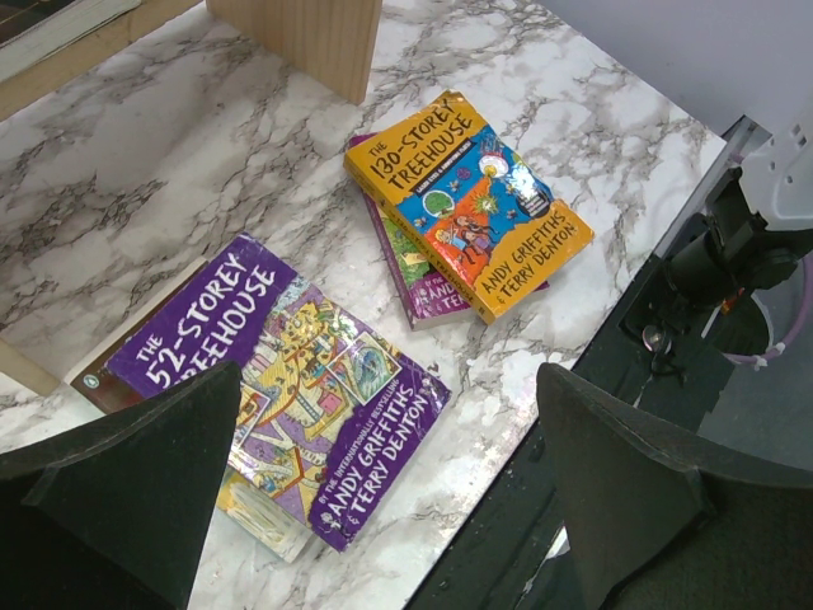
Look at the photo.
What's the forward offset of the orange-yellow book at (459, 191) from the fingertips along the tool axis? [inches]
11.2 in
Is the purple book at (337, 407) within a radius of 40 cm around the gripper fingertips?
yes
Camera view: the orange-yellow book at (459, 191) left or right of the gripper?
right
